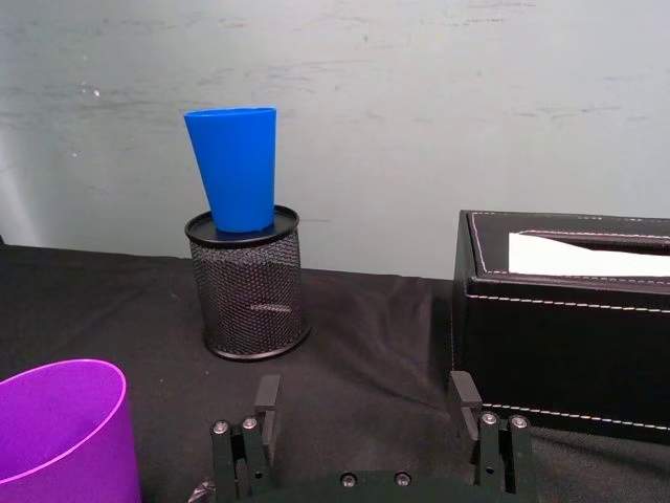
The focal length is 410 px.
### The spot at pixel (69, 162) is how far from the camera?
Estimated at 82.6 cm.

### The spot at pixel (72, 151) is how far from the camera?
Estimated at 81.5 cm.

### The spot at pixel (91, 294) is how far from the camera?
Estimated at 41.4 cm.

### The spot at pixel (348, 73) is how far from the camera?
Estimated at 65.1 cm.

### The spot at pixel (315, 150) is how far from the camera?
Estimated at 71.1 cm.

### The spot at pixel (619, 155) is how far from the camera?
Estimated at 61.6 cm.

